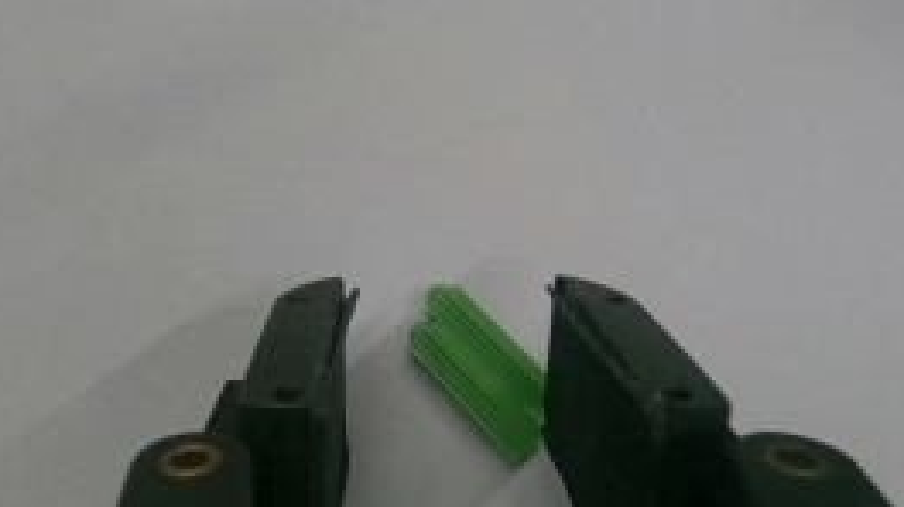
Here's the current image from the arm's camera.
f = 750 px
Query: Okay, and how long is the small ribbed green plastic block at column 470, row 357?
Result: 1.0 inches.
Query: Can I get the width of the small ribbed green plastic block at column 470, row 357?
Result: 0.5 inches.
